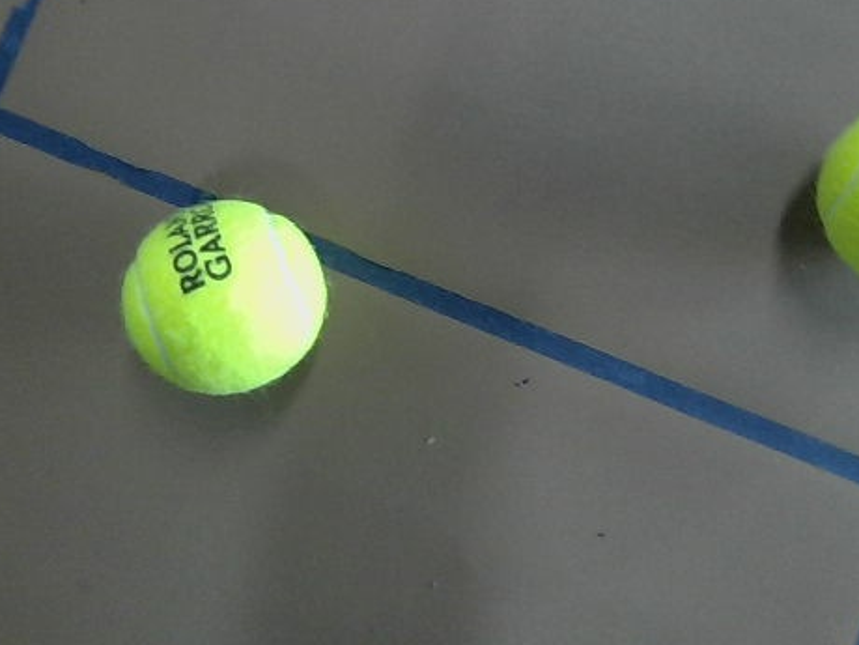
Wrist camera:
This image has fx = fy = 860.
### Tell me if the ball located at x=223, y=285 would slide into a 160 millimetres opening without touching the sides.
Yes

### For this image, determine the depth of the ball located at x=223, y=285. I need it in millimetres.
Approximately 281 millimetres

